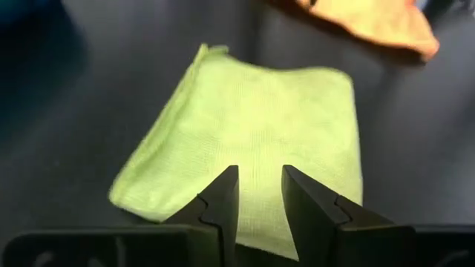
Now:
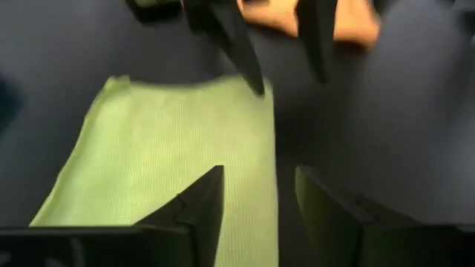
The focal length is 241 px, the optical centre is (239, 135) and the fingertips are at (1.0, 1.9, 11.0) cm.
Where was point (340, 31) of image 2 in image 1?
[400, 40]
